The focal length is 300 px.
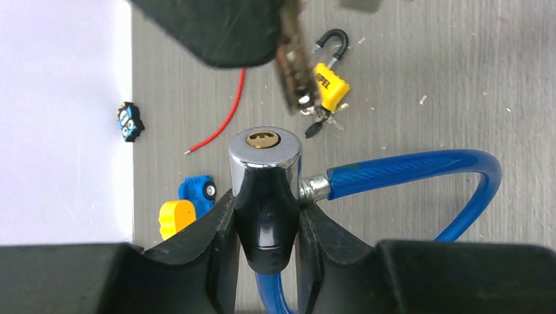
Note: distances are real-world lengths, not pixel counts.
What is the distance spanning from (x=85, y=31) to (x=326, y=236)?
25.57 inches

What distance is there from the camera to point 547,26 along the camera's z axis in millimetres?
255

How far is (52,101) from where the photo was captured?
510mm

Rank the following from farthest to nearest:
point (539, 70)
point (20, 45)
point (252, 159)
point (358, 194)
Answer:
point (20, 45)
point (358, 194)
point (539, 70)
point (252, 159)

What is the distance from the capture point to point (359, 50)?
13.52 inches

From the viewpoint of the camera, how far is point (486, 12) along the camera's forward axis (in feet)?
0.910

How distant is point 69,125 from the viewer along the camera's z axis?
0.534 metres

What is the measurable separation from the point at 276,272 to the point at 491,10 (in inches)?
11.98

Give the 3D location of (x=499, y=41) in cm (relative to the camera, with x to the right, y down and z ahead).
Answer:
(19.8, -10.3, 27.3)

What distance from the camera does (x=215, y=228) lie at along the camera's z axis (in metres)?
0.094

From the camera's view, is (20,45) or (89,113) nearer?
(20,45)

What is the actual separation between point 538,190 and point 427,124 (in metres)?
0.105

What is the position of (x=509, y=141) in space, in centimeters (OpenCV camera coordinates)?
(20.5, -1.3, 27.1)

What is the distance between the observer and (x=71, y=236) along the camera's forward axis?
1.770ft

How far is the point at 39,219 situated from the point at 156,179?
196 mm

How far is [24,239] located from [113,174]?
175 mm

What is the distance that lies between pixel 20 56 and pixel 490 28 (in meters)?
0.638

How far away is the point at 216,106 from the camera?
468 mm

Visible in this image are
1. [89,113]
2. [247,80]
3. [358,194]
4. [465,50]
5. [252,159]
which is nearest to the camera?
[252,159]

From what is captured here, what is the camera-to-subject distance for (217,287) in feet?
0.266

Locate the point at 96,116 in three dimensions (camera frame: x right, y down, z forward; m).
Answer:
(-0.348, -0.077, 0.571)

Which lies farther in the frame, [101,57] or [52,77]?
[101,57]

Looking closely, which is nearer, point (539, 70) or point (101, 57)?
point (539, 70)
